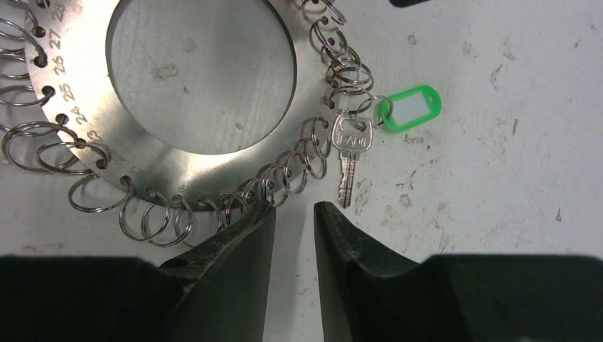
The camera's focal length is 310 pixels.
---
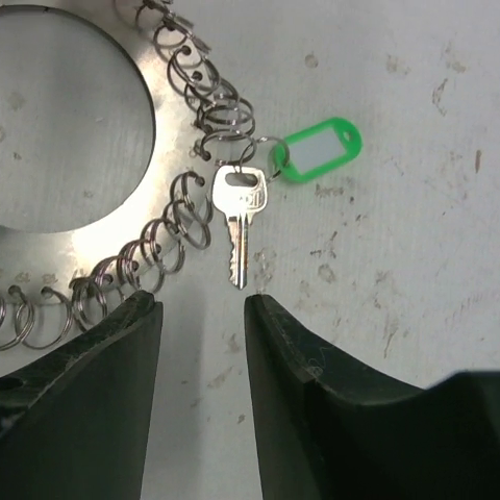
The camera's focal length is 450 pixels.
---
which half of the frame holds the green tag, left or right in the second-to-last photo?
Right
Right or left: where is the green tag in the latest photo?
Right
